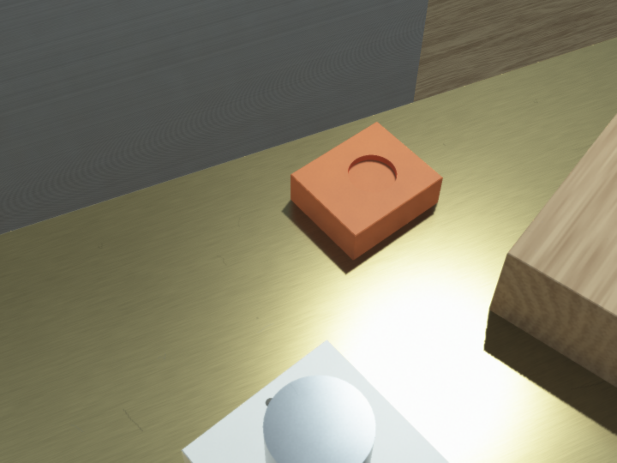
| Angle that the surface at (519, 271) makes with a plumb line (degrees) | 0° |
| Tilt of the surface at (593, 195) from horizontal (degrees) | 0° |
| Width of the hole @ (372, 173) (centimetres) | 2.8 cm |
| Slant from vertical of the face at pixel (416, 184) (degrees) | 90° |
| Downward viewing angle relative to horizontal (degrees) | 53° |
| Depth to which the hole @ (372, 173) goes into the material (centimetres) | 0.4 cm |
